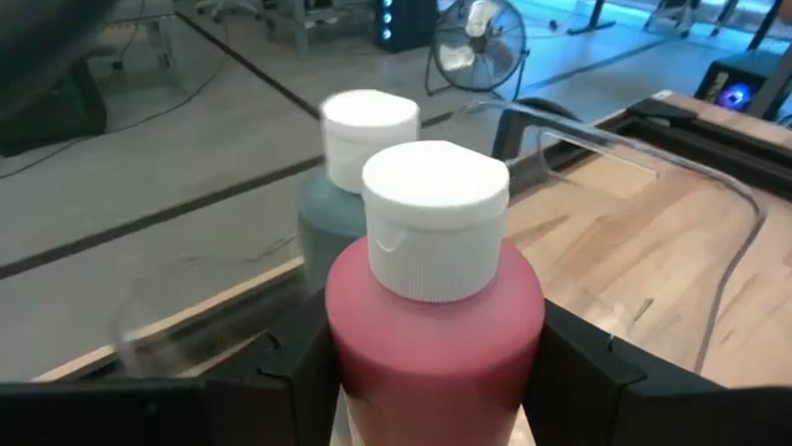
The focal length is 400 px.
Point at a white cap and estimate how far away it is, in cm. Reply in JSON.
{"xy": [436, 192], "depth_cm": 6.6}
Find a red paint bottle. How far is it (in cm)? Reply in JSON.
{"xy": [436, 305], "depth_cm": 7.4}
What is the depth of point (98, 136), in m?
2.129
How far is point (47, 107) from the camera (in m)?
2.001
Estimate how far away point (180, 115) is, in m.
2.329
